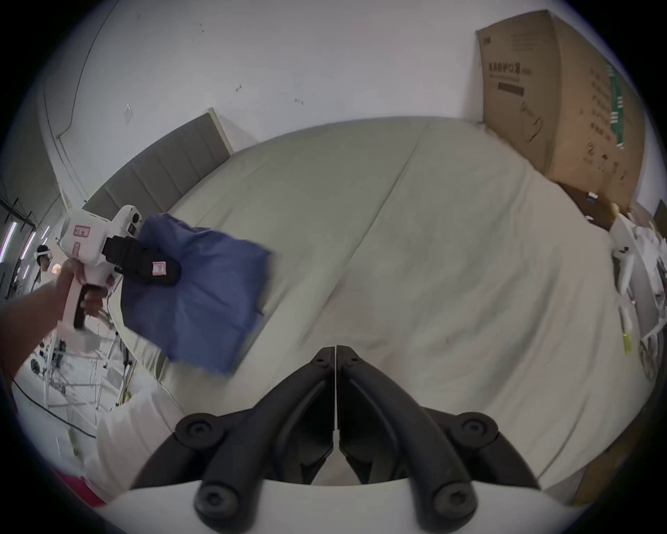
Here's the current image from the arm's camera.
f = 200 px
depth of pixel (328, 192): 14.4in
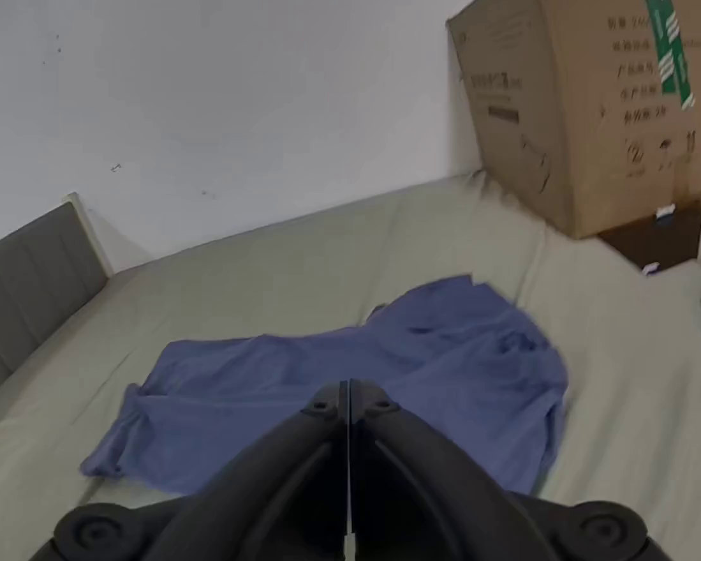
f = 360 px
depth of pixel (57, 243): 41.3in
